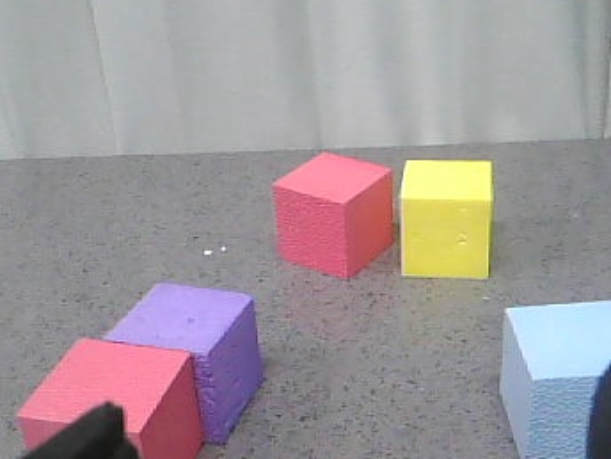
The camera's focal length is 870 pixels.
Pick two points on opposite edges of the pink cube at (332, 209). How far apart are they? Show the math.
Physical size ≈ 9.1 cm
Endpoints: (331, 153), (335, 274)
Size in pixels = √((335 - 331)² + (274 - 153)²) = 121 px
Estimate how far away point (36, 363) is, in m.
0.532
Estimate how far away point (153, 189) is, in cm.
73.4
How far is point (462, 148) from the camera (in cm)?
79.1
